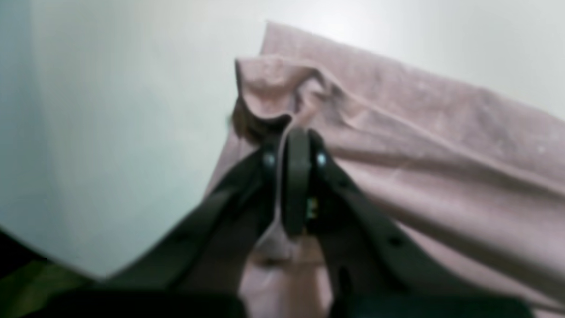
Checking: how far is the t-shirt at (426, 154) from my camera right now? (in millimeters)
132
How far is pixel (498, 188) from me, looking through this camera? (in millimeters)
130
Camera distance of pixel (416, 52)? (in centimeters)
15.1
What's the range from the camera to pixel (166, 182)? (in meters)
0.146
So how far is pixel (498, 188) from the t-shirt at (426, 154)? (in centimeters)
4.3
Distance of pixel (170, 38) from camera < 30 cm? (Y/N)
Y
